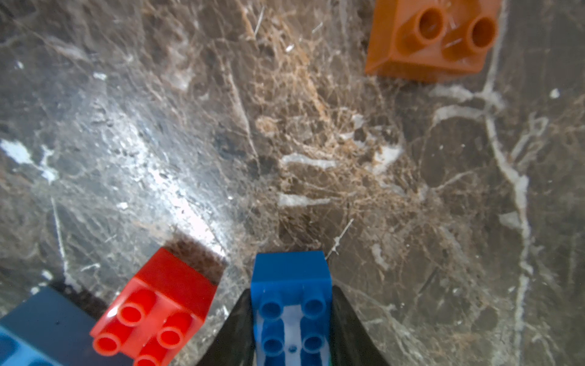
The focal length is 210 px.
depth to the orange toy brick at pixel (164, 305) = 0.078 m
